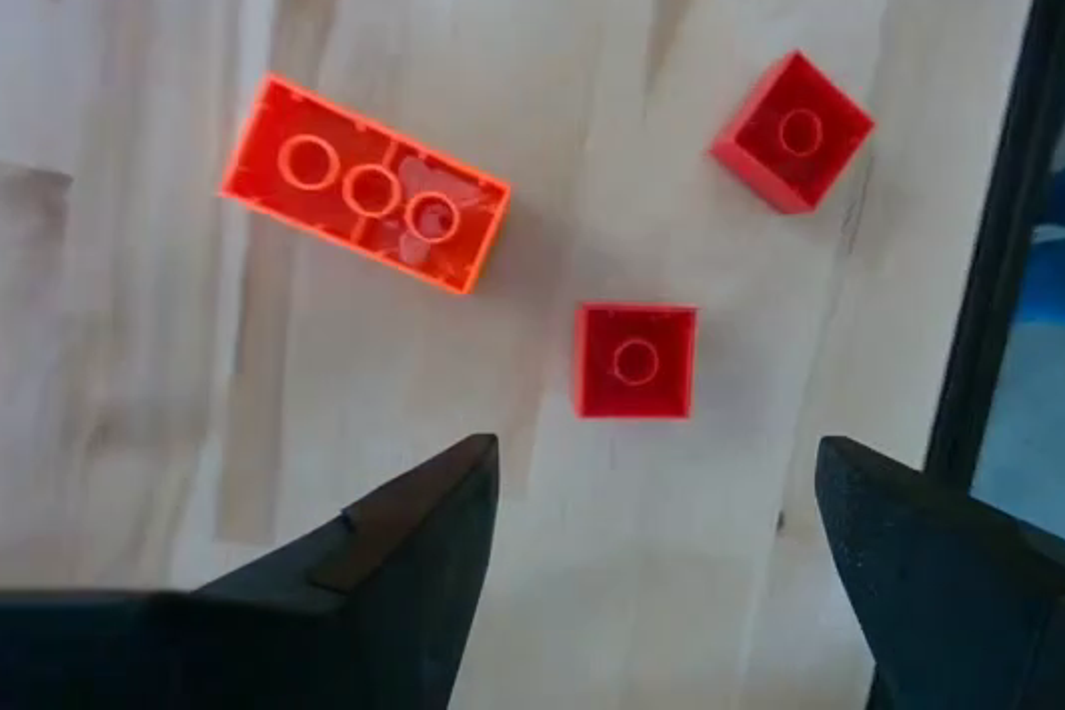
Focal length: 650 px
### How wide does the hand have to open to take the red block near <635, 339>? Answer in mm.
33 mm

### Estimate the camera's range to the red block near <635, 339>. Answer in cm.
Depth: 18.2 cm.

